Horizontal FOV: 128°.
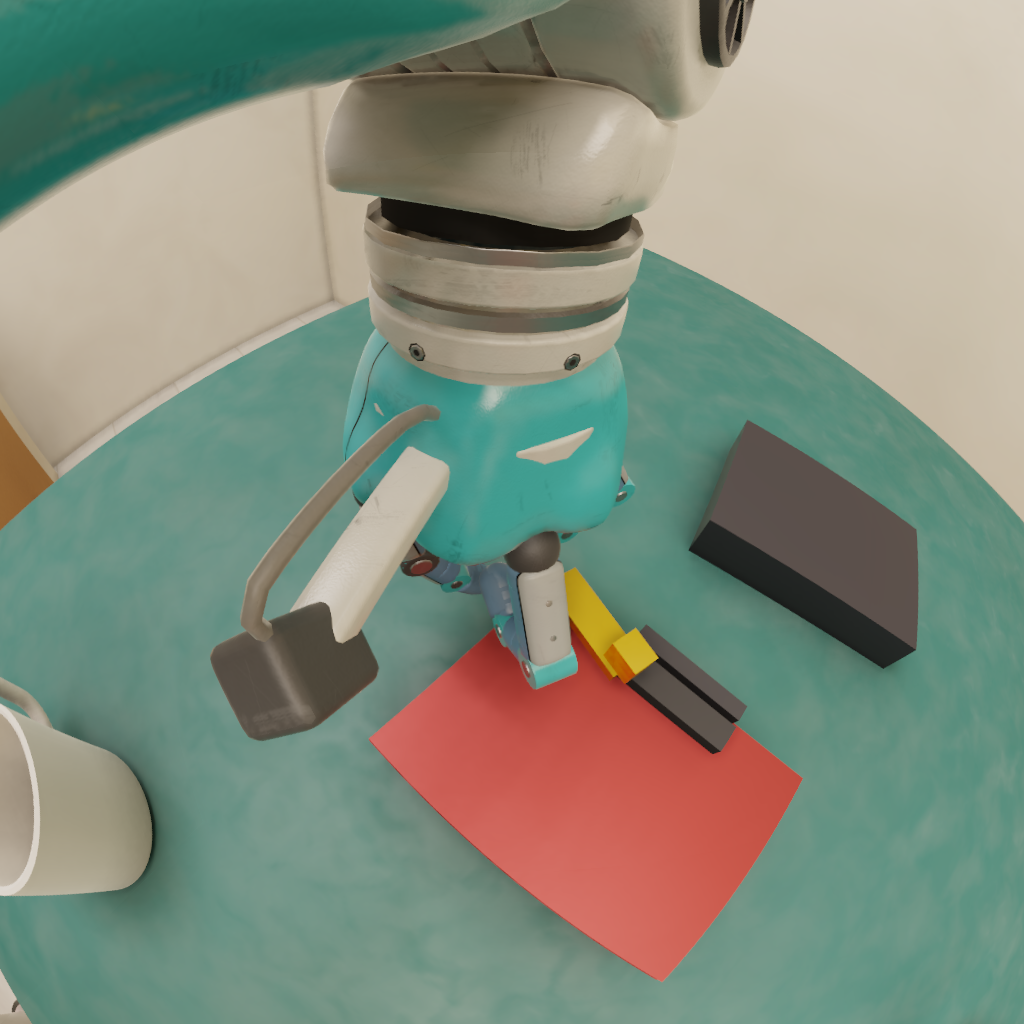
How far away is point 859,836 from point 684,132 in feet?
3.122

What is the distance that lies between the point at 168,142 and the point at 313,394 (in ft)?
4.947

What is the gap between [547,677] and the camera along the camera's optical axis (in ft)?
0.445

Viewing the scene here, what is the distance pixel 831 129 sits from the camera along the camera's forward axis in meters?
0.397

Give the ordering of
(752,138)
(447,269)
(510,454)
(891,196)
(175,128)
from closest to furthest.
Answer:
1. (175,128)
2. (447,269)
3. (510,454)
4. (891,196)
5. (752,138)

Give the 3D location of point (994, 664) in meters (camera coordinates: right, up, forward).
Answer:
(0.450, -0.142, 0.237)

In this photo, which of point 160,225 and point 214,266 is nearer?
point 160,225

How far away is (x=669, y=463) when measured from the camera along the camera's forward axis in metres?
0.333

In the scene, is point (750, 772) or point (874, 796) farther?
point (874, 796)

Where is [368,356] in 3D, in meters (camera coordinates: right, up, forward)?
(-0.035, 0.038, 0.104)

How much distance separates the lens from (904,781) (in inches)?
7.42

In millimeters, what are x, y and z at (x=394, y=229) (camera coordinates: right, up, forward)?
(-23, 55, 75)

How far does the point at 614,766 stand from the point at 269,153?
75.43 inches

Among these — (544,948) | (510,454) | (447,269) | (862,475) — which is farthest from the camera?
(862,475)

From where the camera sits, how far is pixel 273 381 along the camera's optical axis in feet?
1.168

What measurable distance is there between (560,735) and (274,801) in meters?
0.149

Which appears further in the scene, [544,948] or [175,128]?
[544,948]

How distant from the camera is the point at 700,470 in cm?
33.3

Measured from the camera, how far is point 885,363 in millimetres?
566

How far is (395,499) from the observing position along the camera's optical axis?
0.089 m

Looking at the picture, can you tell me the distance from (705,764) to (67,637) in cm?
38.7

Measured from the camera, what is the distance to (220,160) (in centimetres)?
100.6
